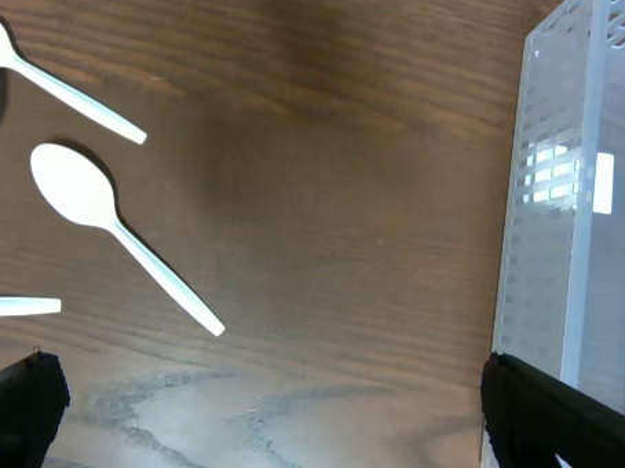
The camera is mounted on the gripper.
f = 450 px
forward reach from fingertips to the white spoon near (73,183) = 0.206m.
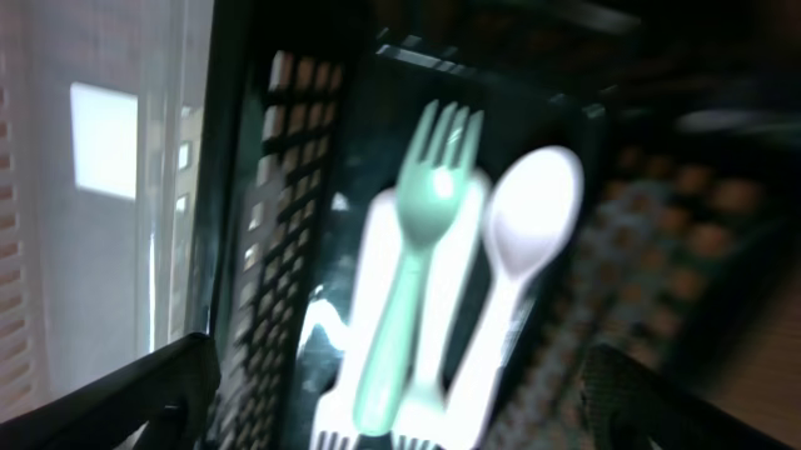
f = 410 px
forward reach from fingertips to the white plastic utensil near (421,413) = 0.067m.
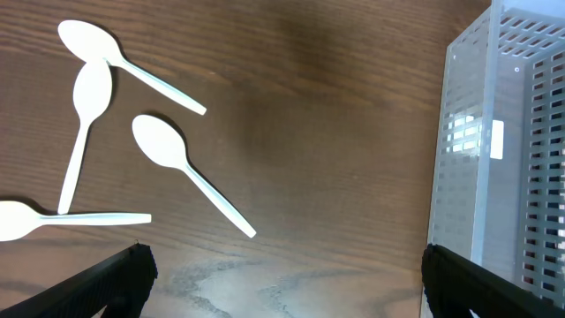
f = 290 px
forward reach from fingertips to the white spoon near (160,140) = 0.205m.
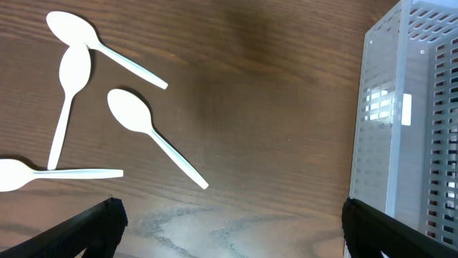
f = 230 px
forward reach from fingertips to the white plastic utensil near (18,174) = 0.154m.
